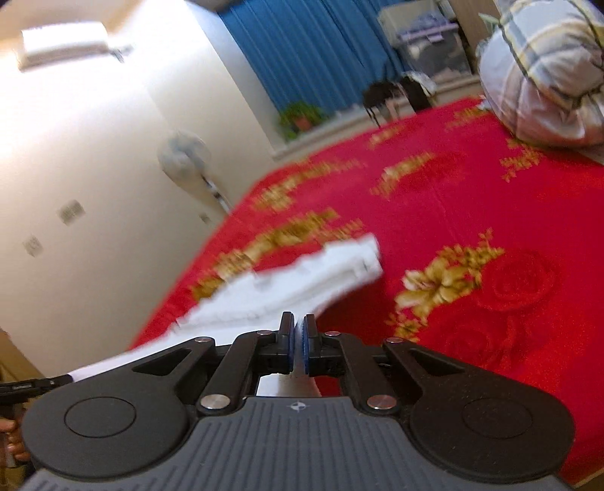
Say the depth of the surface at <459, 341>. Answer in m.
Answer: Approximately 0.336 meters
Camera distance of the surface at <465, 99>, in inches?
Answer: Approximately 51.8 inches
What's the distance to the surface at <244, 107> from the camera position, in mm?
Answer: Approximately 2136 millimeters
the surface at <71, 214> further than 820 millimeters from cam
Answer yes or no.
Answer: Yes
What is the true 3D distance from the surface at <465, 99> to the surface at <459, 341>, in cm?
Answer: Approximately 164.3 centimeters
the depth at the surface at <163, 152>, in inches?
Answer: Approximately 81.8 inches
